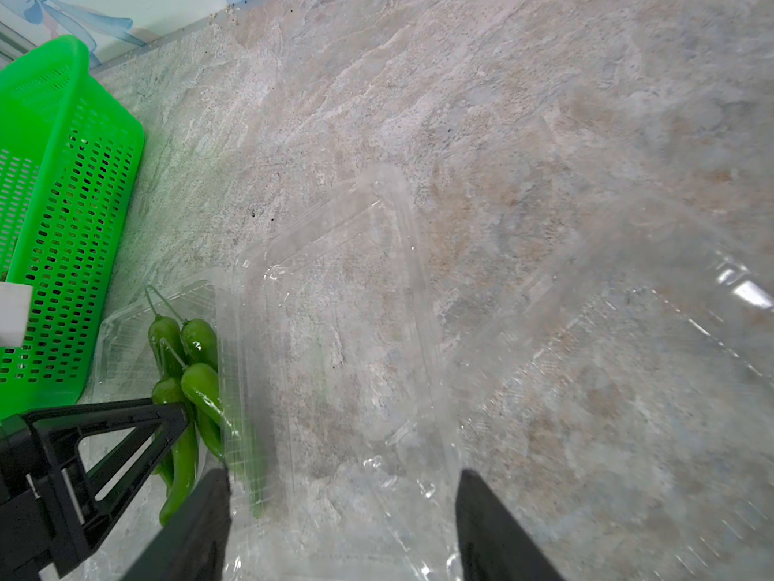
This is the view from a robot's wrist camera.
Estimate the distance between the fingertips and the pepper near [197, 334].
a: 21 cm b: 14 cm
a: 21 cm
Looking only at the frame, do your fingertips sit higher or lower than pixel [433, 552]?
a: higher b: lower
a: higher
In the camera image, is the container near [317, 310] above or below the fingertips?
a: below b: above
b: above
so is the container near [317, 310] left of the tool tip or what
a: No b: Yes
b: Yes
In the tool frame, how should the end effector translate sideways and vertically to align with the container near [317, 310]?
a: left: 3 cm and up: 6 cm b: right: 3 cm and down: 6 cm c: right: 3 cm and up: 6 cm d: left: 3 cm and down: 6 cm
d: left: 3 cm and down: 6 cm
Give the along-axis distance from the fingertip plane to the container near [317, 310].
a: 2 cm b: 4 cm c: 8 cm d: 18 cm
d: 18 cm
